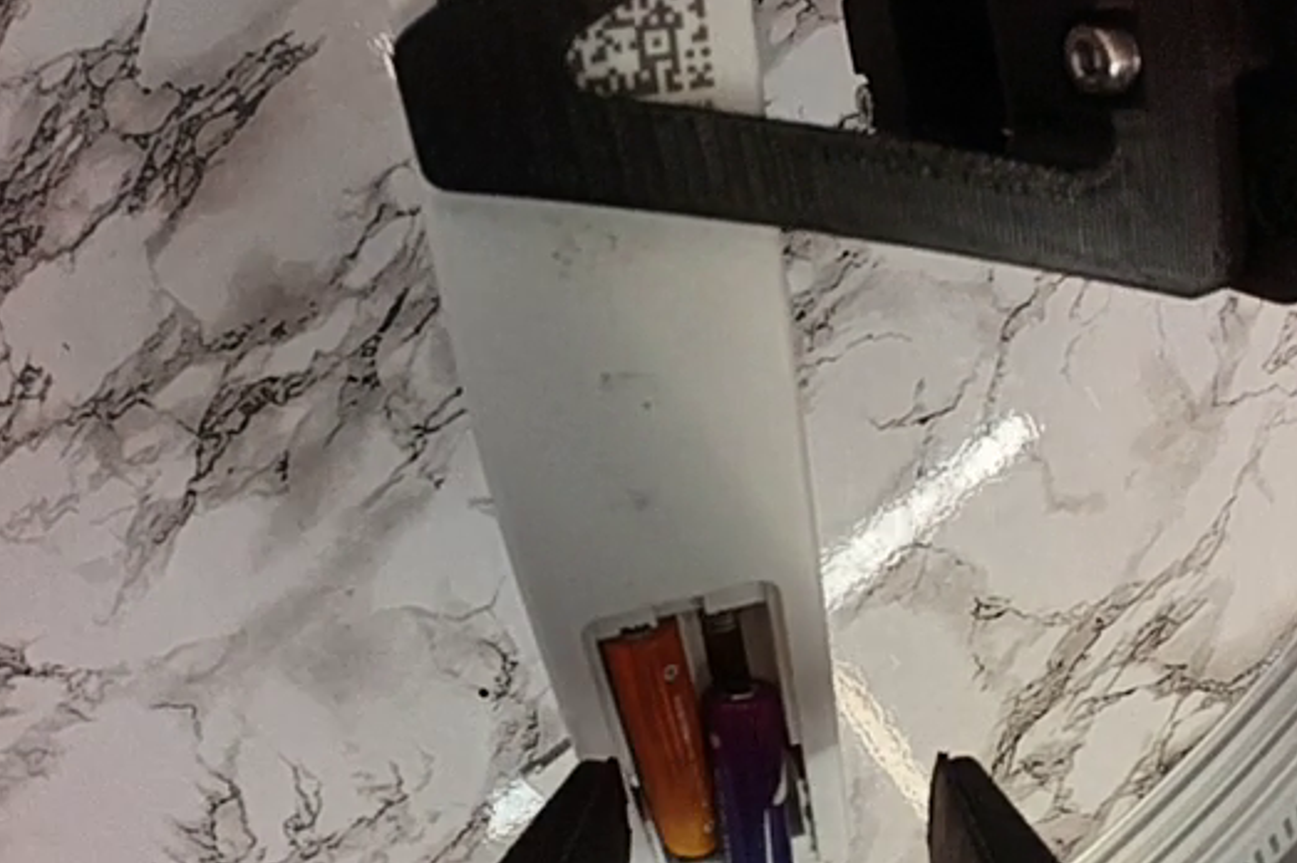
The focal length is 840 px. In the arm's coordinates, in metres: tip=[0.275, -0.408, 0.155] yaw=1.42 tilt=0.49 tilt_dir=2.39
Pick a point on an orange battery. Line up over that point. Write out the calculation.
Orange battery: pixel (646, 663)
Spot straight below the gripper: (755, 762)
Error right in the picture ~ -0.015 m
Error up in the picture ~ 0.017 m
Picture right, in the arm's axes = (cos(yaw), sin(yaw)) = (cos(1.42), sin(1.42)) = (0.150, 0.989)
Picture up, in the arm's axes = (-sin(yaw), cos(yaw)) = (-0.989, 0.150)
Move = error right * picture right + error up * picture up = -0.015 * (0.150, 0.989) + 0.017 * (-0.989, 0.150) = (-0.019, -0.012) m
Goal = tip + move = (0.275, -0.408) + (-0.019, -0.012) = (0.256, -0.420) m
Distance to move = sqrt((-0.019)**2 + (-0.012)**2) = 0.022 m
Lined up before moving (within 0.02 m)? 0.022 >= 0.02, so no
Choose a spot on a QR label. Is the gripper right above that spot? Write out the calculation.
QR label: pixel (646, 50)
Spot straight below the gripper: (755, 762)
Error right in the picture ~ -0.016 m
Error up in the picture ~ 0.083 m
Picture right, in the arm's axes = (cos(yaw), sin(yaw)) = (cos(1.42), sin(1.42)) = (0.150, 0.989)
Picture up, in the arm's axes = (-sin(yaw), cos(yaw)) = (-0.989, 0.150)
Move = error right * picture right + error up * picture up = -0.016 * (0.150, 0.989) + 0.083 * (-0.989, 0.150) = (-0.084, -0.003) m
Goal = tip + move = (0.275, -0.408) + (-0.084, -0.003) = (0.191, -0.411) m
Distance to move = sqrt((-0.084)**2 + (-0.003)**2) = 0.084 m
Lined up (within 0.02 m)? 0.084 >= 0.02, so no
